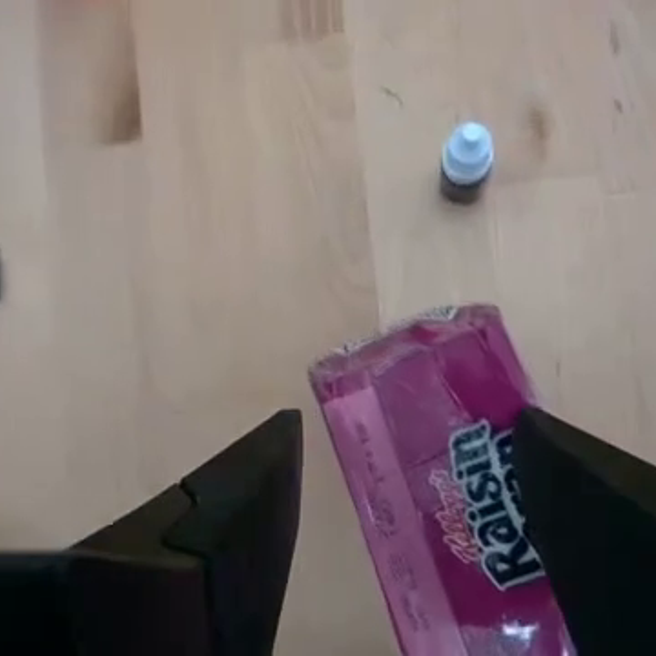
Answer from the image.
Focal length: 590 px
Operator: Which is in closer range of the fingertips, the small white-capped bottle at pixel x=465, y=163 or the pink Raisin Bran box at pixel x=452, y=478? Tell me briefly.
Robot: The pink Raisin Bran box is the nearer one.
